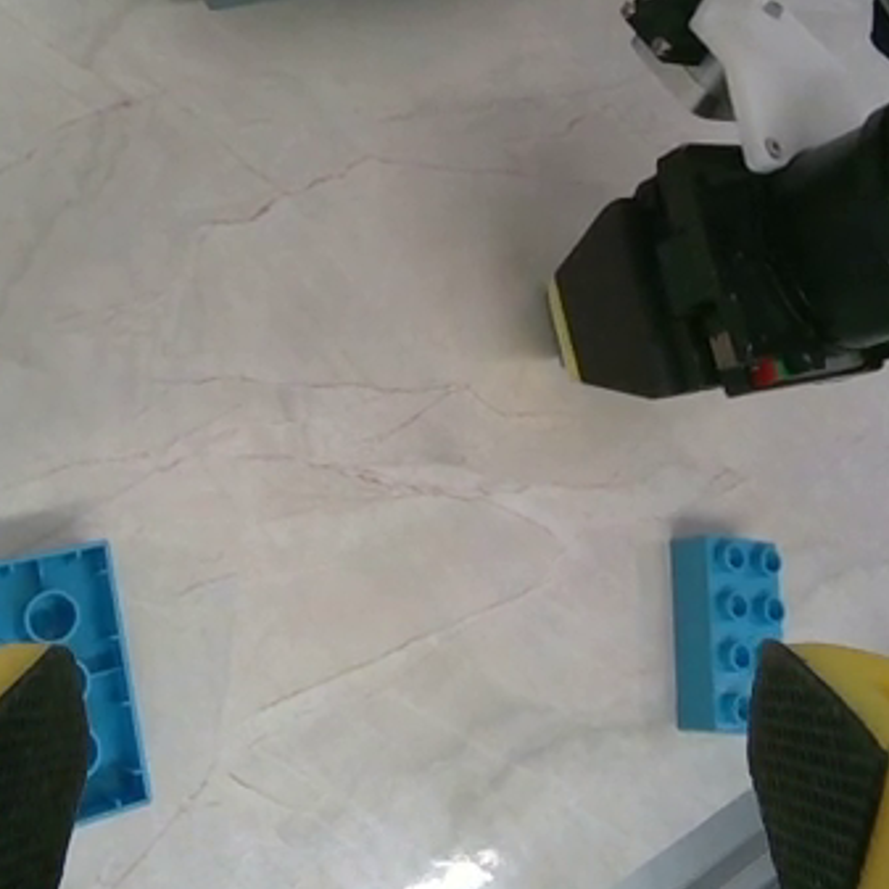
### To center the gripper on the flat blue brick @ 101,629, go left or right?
Left

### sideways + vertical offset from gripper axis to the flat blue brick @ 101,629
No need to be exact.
Left: 0.08 m; down: 0.11 m

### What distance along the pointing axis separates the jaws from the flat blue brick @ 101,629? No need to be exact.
Around 0.13 m

